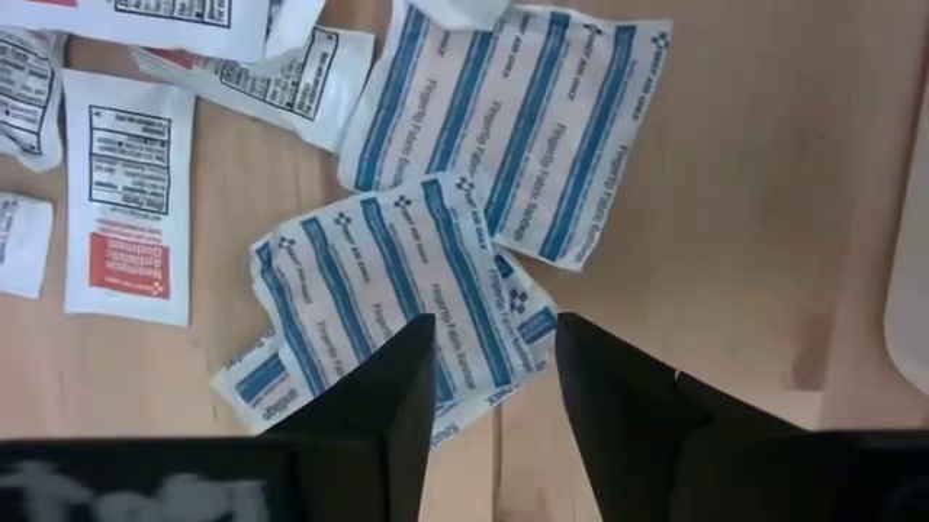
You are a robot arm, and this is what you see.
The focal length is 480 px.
**Question:** Suppose a pointer is wrongly resting on the blue-striped packet at pixel (408, 292) instead of the red-print packet at pixel (128, 205). To fix it, should it slide left or right in the picture?
**Answer:** left

**Question:** In the camera image, is it false that the blue-striped packet at pixel (408, 292) isn't on the red-print packet at pixel (128, 205)'s right?
**Answer:** yes

**Question:** If you crop this photo from the bottom edge upward, is the red-print packet at pixel (128, 205) the last of the two to be cut away, compared with the blue-striped packet at pixel (408, 292)?
**Answer:** yes

